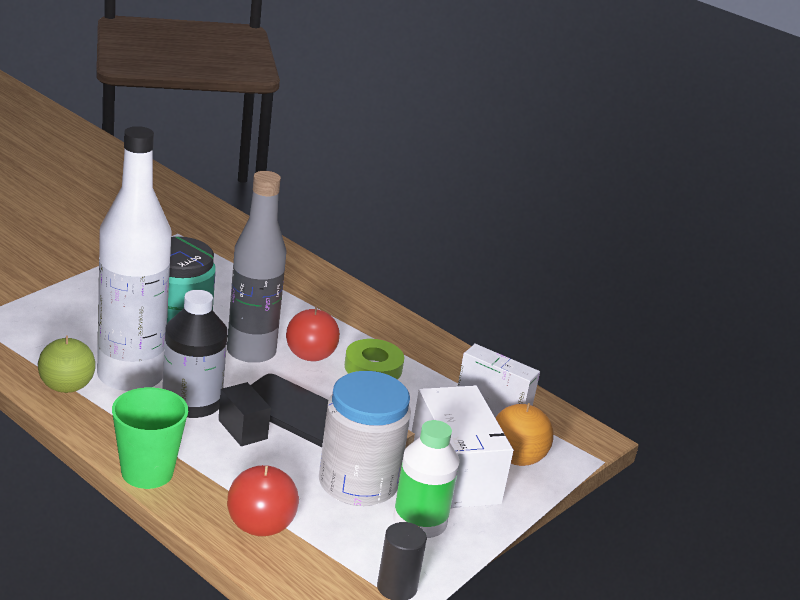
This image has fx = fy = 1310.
**Which one is deeper in the image, the jar at pixel column 364, row 438 or the point at column 691, row 82?
(a) the point at column 691, row 82 (b) the jar at pixel column 364, row 438**
a

**What distance is the cylinder at pixel column 401, row 561 from the camera at?
(a) 1.2 meters (b) 0.8 meters (c) 1.8 meters (d) 2.5 meters**
a

**what is distance of the bottle at pixel column 196, row 354 to the camera
(a) 0.3 meters (b) 0.7 meters (c) 3.0 meters (d) 1.4 meters**
d

**What depth would a depth sensor at the camera report for the point at column 331, row 452?
(a) 2.6 meters (b) 1.3 meters**
b

**What distance separates the point at column 457, row 330 from the camera?
(a) 5.8 meters (b) 3.2 meters**
b

**From this vantage point, how far off is the point at column 314, row 41?
(a) 2.6 meters (b) 4.8 meters**
b

**Estimate how far from the lens the point at column 318, row 14 is.
(a) 9.2 meters (b) 5.1 meters**
b

**The point at column 198, row 346 — depth?
(a) 0.9 meters (b) 2.3 meters (c) 1.4 meters**
c

